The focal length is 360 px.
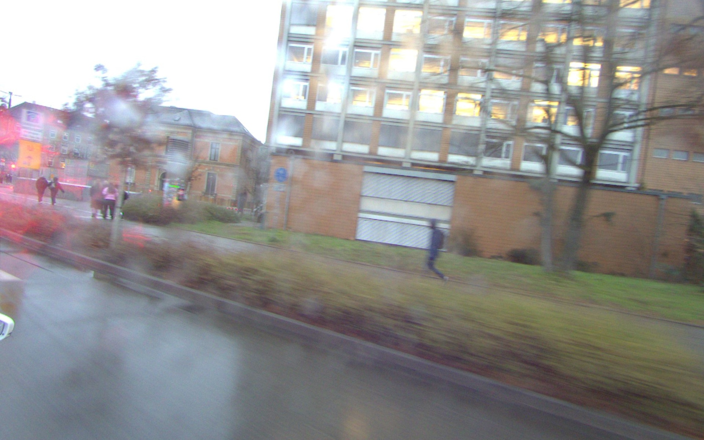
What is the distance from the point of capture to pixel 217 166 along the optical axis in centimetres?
4980

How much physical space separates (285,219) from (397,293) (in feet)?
64.5

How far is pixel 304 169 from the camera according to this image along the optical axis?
23994mm

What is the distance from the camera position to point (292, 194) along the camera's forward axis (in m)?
24.1

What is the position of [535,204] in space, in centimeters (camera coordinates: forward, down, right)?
(2161, -147, 1086)

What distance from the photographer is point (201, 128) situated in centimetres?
4981

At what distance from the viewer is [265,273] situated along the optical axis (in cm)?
596

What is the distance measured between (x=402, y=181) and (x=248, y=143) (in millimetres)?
34533

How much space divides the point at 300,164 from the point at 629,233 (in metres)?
20.1

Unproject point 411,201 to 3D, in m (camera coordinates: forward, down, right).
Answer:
(23.06, -1.75, 3.69)

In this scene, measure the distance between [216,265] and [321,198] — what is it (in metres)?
17.5

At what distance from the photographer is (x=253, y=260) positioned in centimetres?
663

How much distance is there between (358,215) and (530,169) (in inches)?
789

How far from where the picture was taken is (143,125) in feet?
29.0

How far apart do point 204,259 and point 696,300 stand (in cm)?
1443

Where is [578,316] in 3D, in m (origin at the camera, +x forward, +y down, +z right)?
(4.32, 0.99, 2.68)

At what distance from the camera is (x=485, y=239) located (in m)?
22.1

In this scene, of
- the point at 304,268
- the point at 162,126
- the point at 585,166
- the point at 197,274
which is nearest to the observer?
the point at 304,268

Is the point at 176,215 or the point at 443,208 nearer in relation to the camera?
the point at 176,215

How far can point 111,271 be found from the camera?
286 inches

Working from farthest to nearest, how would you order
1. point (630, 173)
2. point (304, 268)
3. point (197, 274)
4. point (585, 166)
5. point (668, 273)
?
point (630, 173) > point (668, 273) > point (585, 166) > point (197, 274) > point (304, 268)

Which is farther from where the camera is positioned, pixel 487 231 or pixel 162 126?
pixel 162 126

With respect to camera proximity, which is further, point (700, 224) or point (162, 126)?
point (162, 126)
